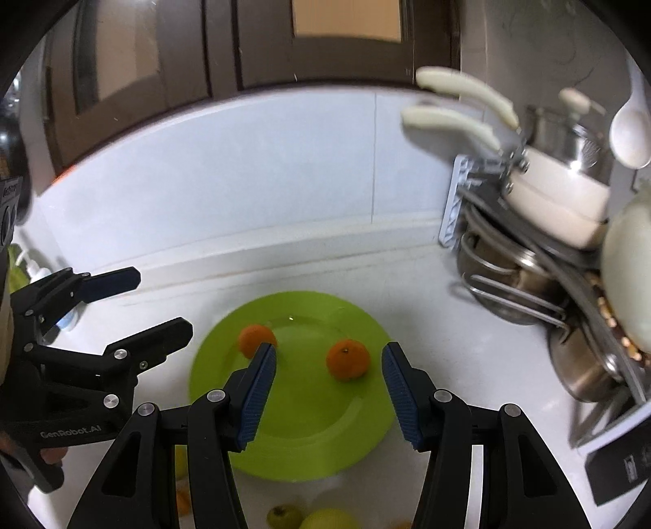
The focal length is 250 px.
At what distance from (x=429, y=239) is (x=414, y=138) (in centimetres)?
17.6

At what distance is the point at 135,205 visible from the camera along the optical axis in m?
0.274

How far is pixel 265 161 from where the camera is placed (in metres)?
0.288

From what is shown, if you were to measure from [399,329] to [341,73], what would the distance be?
364 mm

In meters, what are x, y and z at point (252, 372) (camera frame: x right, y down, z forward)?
(-0.031, 0.037, 0.093)

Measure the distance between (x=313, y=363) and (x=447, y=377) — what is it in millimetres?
148

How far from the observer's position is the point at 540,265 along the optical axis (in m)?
0.205

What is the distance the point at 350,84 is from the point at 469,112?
185 mm

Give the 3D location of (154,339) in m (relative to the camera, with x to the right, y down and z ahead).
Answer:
(-0.086, 0.029, 0.099)

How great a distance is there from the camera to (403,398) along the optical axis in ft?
0.277

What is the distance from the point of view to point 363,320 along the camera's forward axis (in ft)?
0.916

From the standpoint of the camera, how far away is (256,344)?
9.55 inches

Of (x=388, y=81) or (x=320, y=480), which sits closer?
(x=320, y=480)

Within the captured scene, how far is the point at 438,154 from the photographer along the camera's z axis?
31.7 centimetres

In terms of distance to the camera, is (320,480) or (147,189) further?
(147,189)

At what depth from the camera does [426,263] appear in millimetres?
378

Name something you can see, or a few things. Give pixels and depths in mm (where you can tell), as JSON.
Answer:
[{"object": "pot rack", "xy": [573, 286]}, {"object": "green plate", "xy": [309, 448], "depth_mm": 185}]
